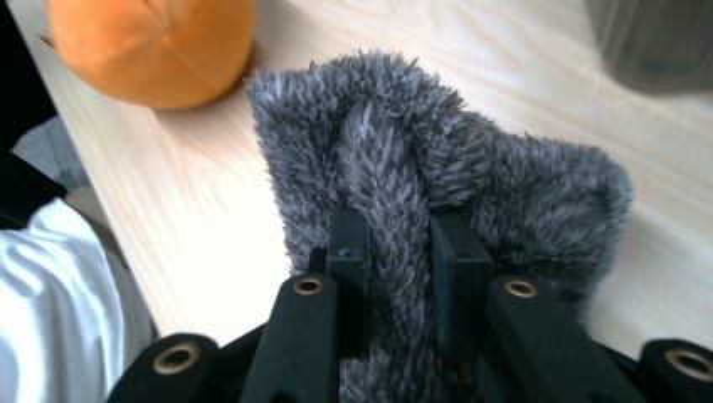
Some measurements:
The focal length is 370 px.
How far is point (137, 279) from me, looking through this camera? 8.5 inches
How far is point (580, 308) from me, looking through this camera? 4.4 inches
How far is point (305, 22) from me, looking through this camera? 10.5 inches
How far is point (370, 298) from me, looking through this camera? 3.3 inches
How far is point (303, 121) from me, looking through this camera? 3.5 inches
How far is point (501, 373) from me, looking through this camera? 2.6 inches
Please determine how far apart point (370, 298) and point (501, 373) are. 1.2 inches
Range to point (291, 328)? 2.3 inches
